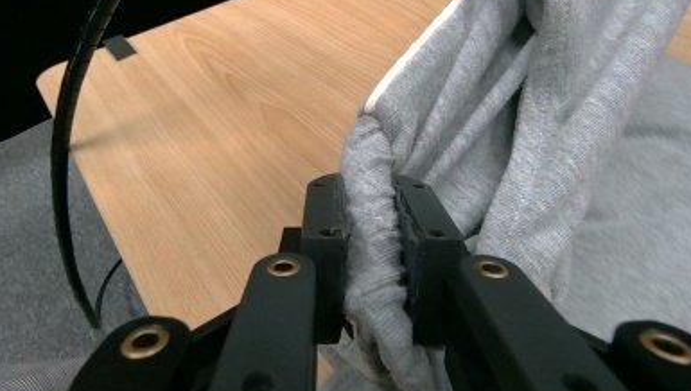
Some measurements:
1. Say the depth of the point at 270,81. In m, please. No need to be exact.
0.34 meters
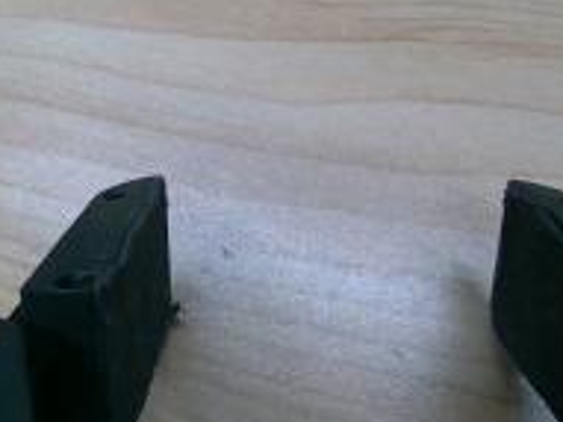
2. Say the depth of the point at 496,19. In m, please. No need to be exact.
0.14 meters
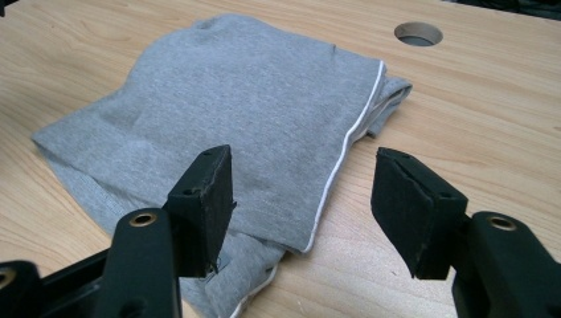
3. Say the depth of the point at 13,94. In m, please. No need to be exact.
0.29 meters
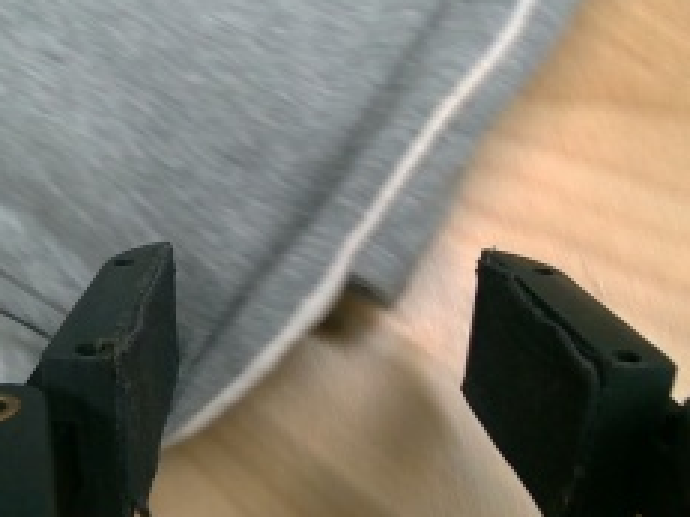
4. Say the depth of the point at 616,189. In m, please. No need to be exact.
0.14 meters
